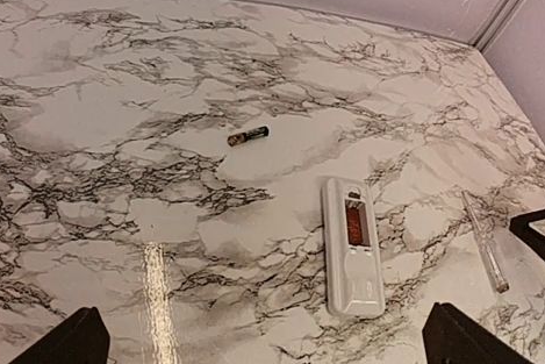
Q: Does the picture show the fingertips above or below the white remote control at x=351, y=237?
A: below
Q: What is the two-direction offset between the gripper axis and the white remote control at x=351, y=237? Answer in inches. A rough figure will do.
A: right: 3 / down: 5
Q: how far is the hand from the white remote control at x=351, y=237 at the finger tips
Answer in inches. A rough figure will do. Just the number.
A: 10
